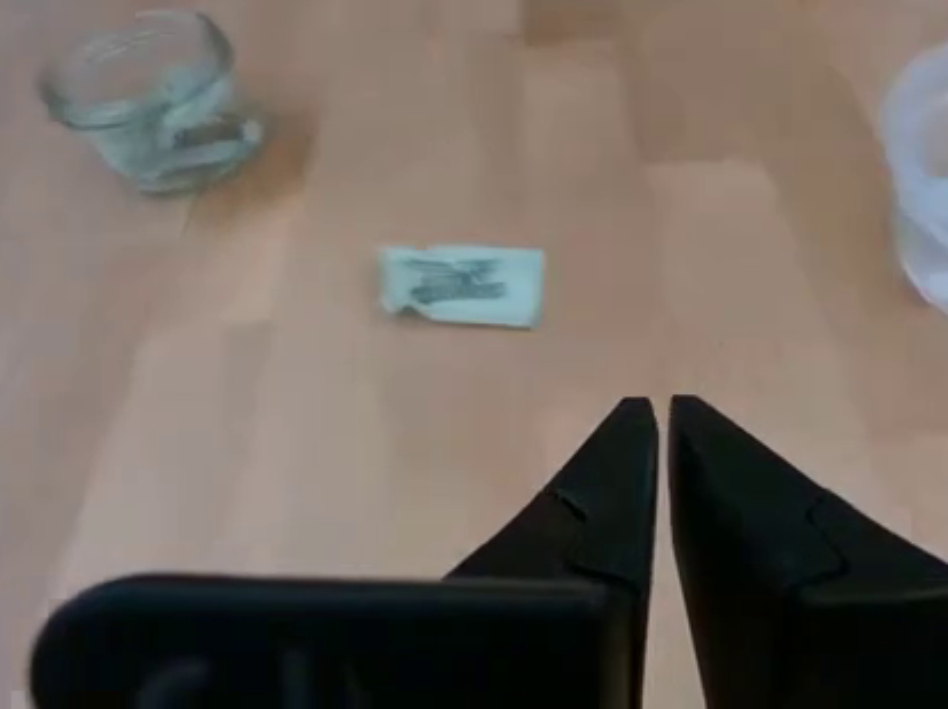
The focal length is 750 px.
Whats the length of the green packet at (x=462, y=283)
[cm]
~5.6 cm.

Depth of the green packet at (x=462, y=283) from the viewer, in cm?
~26.2 cm.

